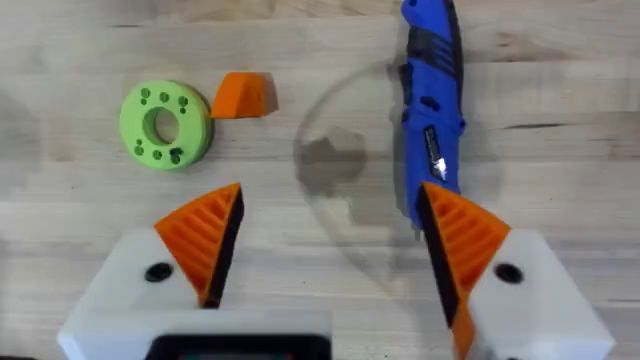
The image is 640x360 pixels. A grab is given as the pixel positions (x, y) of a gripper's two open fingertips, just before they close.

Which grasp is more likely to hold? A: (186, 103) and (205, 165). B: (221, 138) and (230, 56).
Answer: B

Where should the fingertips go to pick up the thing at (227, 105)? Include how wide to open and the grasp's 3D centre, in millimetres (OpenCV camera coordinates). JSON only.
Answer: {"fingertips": [[227, 62], [243, 128]], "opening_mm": 55, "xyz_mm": [-74, -65, 305]}

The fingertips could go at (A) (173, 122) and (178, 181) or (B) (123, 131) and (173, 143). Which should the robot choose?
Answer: A

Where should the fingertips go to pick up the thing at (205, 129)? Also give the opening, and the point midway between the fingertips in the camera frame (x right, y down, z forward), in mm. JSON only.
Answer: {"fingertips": [[161, 72], [169, 122]], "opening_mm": 50, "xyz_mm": [-160, -77, 368]}

